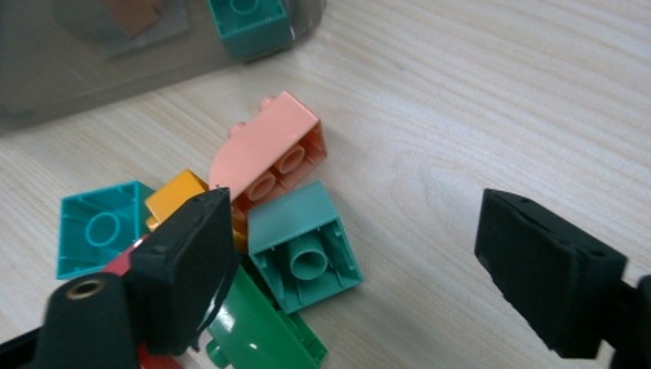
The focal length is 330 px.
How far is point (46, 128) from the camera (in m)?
0.169
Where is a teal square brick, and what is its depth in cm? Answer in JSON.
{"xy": [252, 20], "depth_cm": 14.8}
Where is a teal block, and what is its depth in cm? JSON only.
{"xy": [301, 255], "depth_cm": 12.1}
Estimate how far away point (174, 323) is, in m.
0.060
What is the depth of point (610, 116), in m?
0.145
